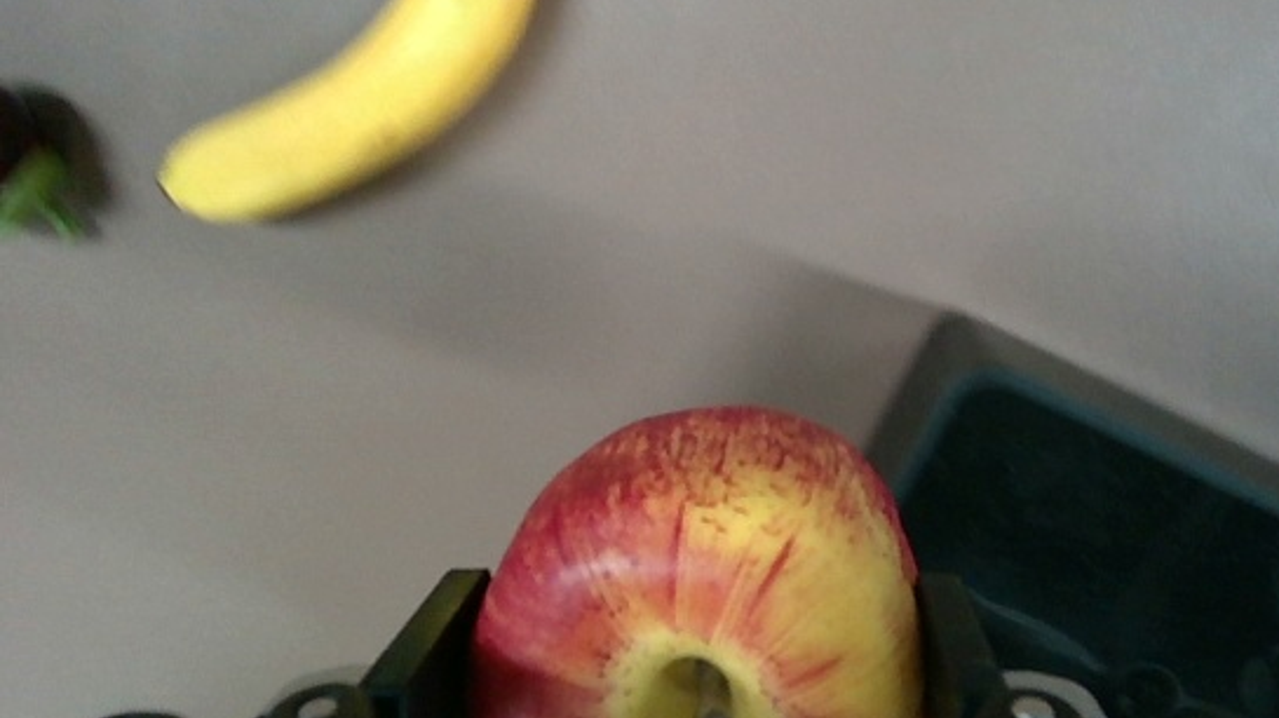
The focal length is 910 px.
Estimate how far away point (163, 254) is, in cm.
37.8
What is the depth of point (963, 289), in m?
0.347
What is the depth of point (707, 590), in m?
0.123
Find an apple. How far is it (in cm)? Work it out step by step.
Location: (695, 672)
Opposite edges: (477, 626), (916, 626)
Size in pixels = 916 − 477 = 439 px
Actual size ≈ 6.4 cm
Distance from the camera = focal length × actual size ÷ size in pixels = 910 × 6.4 ÷ 439 = 13.3 cm
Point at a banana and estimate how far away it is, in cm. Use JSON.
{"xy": [414, 71], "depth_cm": 30.9}
